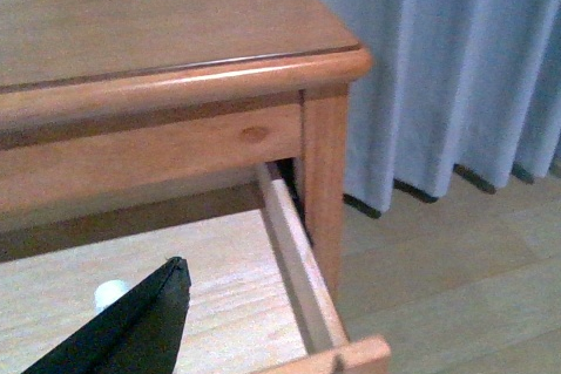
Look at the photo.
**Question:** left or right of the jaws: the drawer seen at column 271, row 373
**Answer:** Left

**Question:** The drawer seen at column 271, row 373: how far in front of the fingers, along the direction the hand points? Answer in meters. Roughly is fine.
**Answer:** 0.08 m

